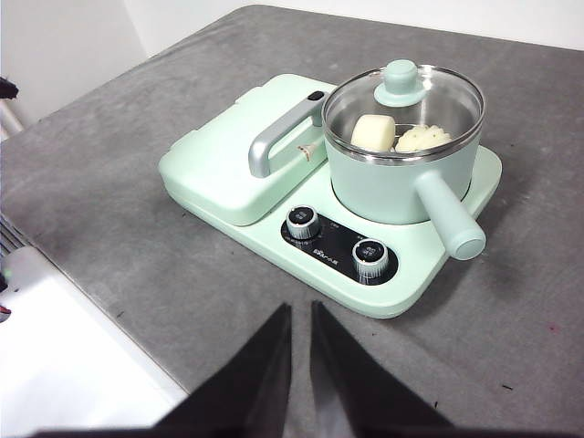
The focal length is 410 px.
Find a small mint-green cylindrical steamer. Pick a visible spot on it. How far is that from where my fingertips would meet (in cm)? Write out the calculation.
Where the fingertips would meet: at (302, 316), depth ≈ 12.3 cm
Small mint-green cylindrical steamer: at (388, 186), depth ≈ 38.6 cm
Forward = object depth - fingertip depth = 38.6 - 12.3 = 26.3 cm
Right of the fingertips ≈ 8.2 cm
Down from the fingertips ≈ -5.9 cm
Distance = sqrt(forward^2 + right^2 + down^2) = sqrt(26.3^2 + 8.2^2 + (-5.9)^2) = 28.2 cm
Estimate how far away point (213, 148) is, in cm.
50.8
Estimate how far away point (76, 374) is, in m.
0.426
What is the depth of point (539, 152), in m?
0.536
